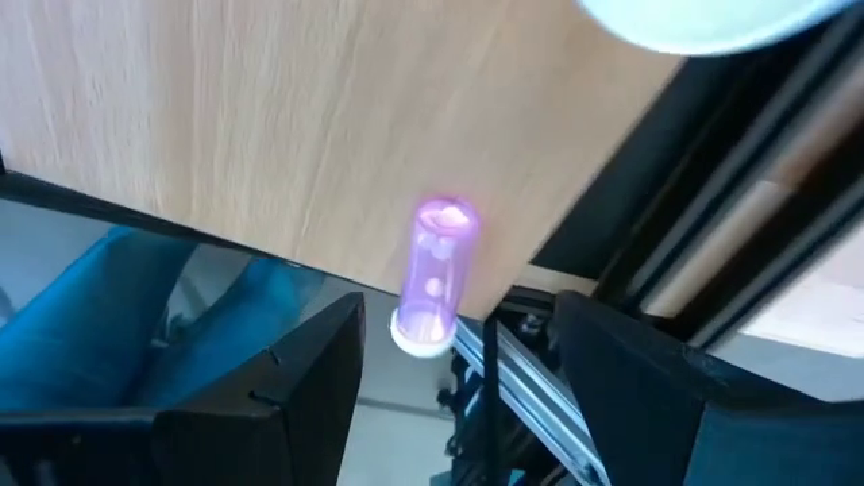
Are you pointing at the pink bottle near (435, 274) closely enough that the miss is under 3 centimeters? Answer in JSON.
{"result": true}

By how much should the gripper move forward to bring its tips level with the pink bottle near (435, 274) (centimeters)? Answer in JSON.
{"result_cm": 6.1}

